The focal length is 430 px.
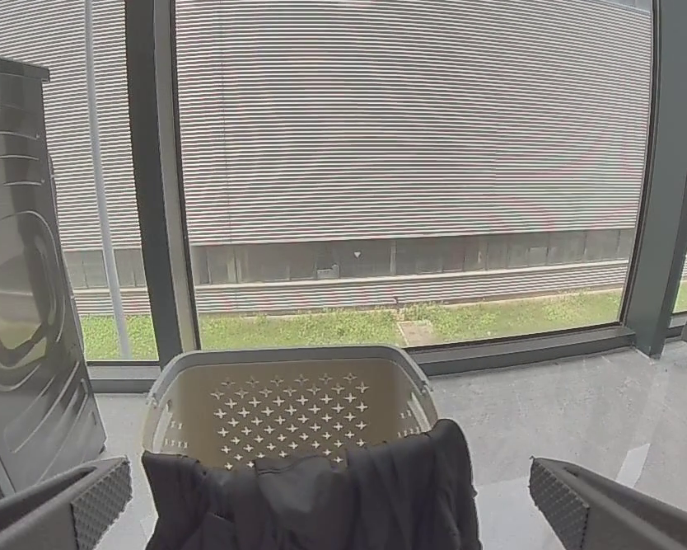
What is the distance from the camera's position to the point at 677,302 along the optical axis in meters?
1.336

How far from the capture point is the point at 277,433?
2.349 ft

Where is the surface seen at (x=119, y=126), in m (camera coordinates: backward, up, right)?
(-0.919, 0.357, -0.544)

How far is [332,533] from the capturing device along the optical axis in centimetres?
44.2

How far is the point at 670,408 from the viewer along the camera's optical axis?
997 millimetres

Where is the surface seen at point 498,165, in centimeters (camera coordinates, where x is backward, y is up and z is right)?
(-112.8, 29.9, 43.3)

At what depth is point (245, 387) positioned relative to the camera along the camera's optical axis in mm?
680

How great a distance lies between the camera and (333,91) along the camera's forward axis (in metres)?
0.992

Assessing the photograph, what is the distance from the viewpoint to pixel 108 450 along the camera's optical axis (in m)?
0.881

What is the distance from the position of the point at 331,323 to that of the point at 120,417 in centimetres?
62.3

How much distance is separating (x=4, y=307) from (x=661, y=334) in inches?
67.72

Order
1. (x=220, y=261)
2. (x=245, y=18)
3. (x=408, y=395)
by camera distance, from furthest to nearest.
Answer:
1. (x=220, y=261)
2. (x=245, y=18)
3. (x=408, y=395)

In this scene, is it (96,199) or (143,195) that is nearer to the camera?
(143,195)

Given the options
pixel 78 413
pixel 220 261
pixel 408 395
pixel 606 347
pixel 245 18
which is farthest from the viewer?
pixel 606 347

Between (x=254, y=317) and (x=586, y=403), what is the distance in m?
0.936

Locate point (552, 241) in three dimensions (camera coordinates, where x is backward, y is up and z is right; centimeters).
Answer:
(-123.9, 9.8, 64.0)

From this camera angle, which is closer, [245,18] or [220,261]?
[245,18]

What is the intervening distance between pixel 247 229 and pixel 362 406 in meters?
0.572

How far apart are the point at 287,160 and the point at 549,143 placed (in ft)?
2.439

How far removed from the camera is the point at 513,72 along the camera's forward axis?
104.3 centimetres

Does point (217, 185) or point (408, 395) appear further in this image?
point (217, 185)

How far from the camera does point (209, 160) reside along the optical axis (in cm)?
100.2

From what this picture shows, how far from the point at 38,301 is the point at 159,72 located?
1.732 feet
